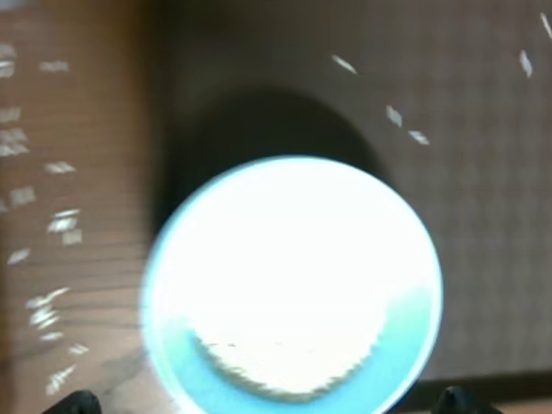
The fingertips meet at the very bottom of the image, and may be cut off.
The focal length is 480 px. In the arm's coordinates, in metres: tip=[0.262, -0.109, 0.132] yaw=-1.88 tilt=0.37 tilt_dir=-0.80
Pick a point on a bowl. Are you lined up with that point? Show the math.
Bowl: pixel (289, 213)
Going straight down, the gripper lands at: (217, 281)
Error right in the image: about 0.030 m
Error up in the image: about 0.032 m
Image right, in the arm's axes = (cos(yaw), sin(yaw)) = (cos(-1.88), sin(-1.88)) = (-0.304, -0.953)
Image up, in the arm's axes = (-sin(yaw), cos(yaw)) = (0.953, -0.304)
Move = error right * image right + error up * image up = 0.030 * (-0.304, -0.953) + 0.032 * (0.953, -0.304) = (0.021, -0.038) m
New position = tip + move = (0.262, -0.109) + (0.021, -0.038) = (0.283, -0.147) m
Distance to move = sqrt(0.021^2 + (-0.038)^2) = 0.043 m
Lined up (within 0.02 m)? 0.043 >= 0.02, so no
